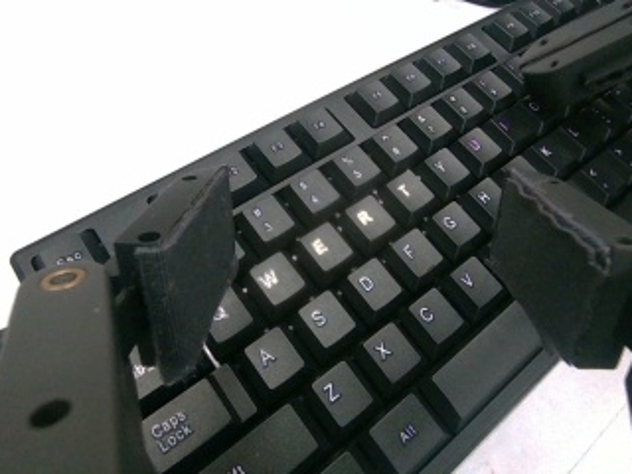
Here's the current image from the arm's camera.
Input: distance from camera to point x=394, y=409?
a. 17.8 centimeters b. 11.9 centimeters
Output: b. 11.9 centimeters
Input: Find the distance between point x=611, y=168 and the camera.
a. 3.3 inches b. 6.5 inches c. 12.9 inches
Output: b. 6.5 inches
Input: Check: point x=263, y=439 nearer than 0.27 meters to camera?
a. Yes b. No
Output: a. Yes
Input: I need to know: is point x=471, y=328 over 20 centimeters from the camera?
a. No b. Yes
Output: a. No
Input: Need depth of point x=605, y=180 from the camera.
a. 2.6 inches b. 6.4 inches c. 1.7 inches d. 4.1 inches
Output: b. 6.4 inches
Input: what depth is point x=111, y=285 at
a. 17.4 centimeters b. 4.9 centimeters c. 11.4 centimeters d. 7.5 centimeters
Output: d. 7.5 centimeters
